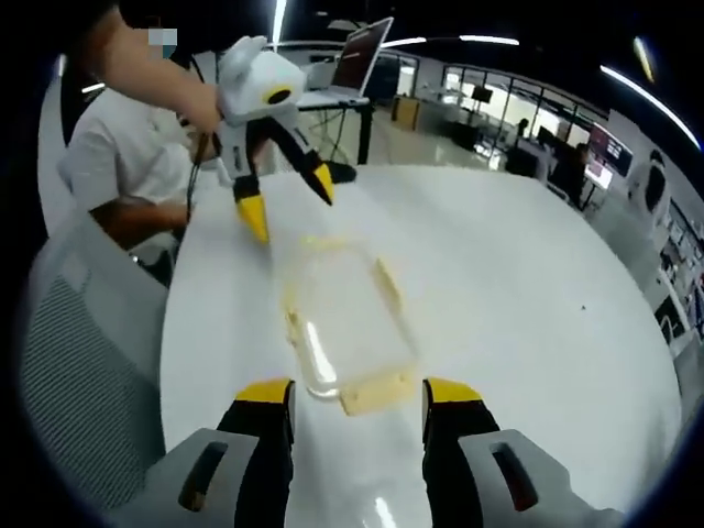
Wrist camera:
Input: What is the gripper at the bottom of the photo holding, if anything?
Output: Nothing; its jaws are open.
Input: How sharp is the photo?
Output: Somewhat blurry, with fisheye distortion.
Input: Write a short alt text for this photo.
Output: A clear, rectangular item with yellowish edges lies on a white table in an office, with a second yellow-tipped gripper held nearby.
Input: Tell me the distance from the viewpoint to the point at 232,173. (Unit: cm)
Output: 18.7 centimetres
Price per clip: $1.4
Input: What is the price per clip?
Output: The price per clip is $1.4.
